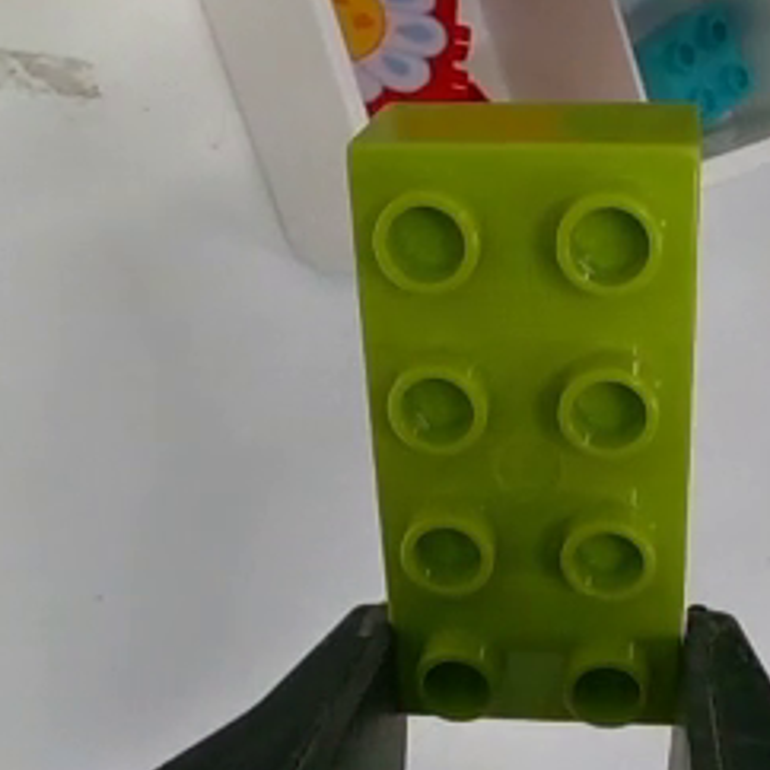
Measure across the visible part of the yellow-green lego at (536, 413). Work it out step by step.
Physical size ~ 3.1 cm
Endpoints: (370, 411), (688, 415)
Size in the image = sqrt((688 - 370)**2 + (415 - 411)**2) = 318 px
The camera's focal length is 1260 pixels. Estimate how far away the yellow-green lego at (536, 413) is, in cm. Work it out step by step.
Distance from the camera = focal length * physical size / size in the image = 1260 * 3.1 / 318 = 12.3 cm
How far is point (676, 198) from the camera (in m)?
0.111
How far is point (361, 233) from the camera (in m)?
0.114
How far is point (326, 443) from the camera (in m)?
0.368
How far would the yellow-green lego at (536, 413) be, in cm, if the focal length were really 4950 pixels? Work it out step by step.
Distance from the camera = focal length * physical size / size in the image = 4950 * 3.1 / 318 = 48.3 cm
